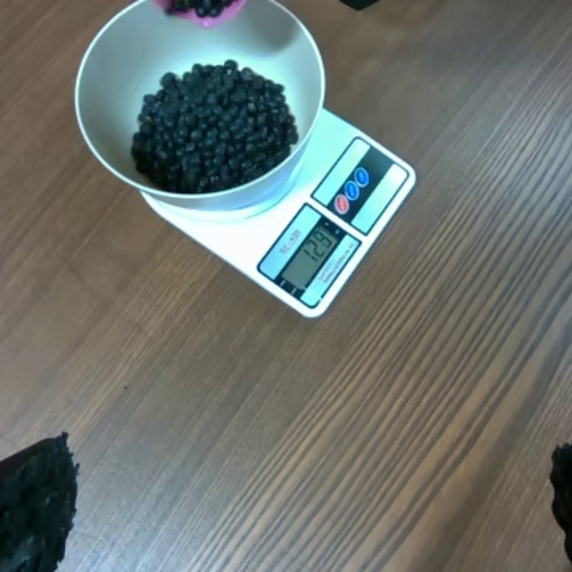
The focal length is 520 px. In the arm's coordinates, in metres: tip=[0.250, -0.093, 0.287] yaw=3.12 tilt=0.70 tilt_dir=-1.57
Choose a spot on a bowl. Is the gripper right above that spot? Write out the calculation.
Bowl: pixel (150, 45)
Spot straight below the gripper: (332, 430)
Error right in the image ~ -0.138 m
Error up in the image ~ 0.279 m
Image right, in the arm's axes = (cos(yaw), sin(yaw)) = (cos(3.12), sin(3.12)) = (-1.000, 0.022)
Image up, in the arm's axes = (-sin(yaw), cos(yaw)) = (-0.022, -1.000)
Move = error right * image right + error up * image up = -0.138 * (-1.000, 0.022) + 0.279 * (-0.022, -1.000) = (0.132, -0.282) m
Target = tip + move = (0.250, -0.093) + (0.132, -0.282) = (0.382, -0.375) m
Length of the move = sqrt(0.132**2 + (-0.282)**2) = 0.311 m
Lined up (within 0.02 m)? 0.311 >= 0.02, so no
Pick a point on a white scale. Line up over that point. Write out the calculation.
White scale: pixel (297, 243)
Spot straight below the gripper: (332, 430)
Error right in the image ~ -0.028 m
Error up in the image ~ 0.140 m
Image right, in the arm's axes = (cos(yaw), sin(yaw)) = (cos(3.12), sin(3.12)) = (-1.000, 0.022)
Image up, in the arm's axes = (-sin(yaw), cos(yaw)) = (-0.022, -1.000)
Move = error right * image right + error up * image up = -0.028 * (-1.000, 0.022) + 0.140 * (-0.022, -1.000) = (0.025, -0.141) m
Target = tip + move = (0.250, -0.093) + (0.025, -0.141) = (0.275, -0.234) m
Length of the move = sqrt(0.025**2 + (-0.141)**2) = 0.143 m
Lined up before the move (within 0.02 m)? 0.143 >= 0.02, so no
